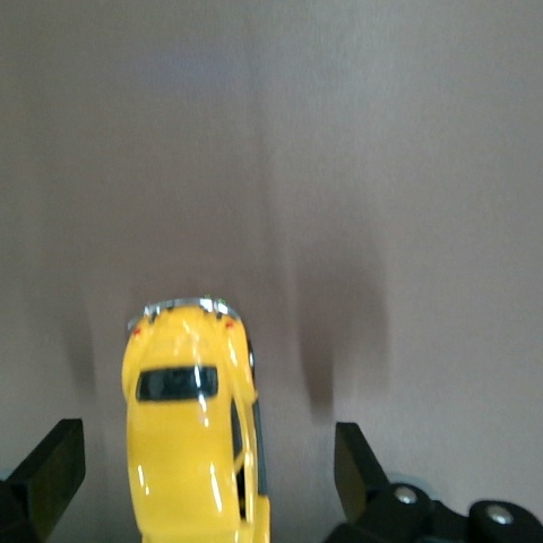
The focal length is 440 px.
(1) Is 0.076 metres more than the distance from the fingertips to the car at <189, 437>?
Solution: Yep.
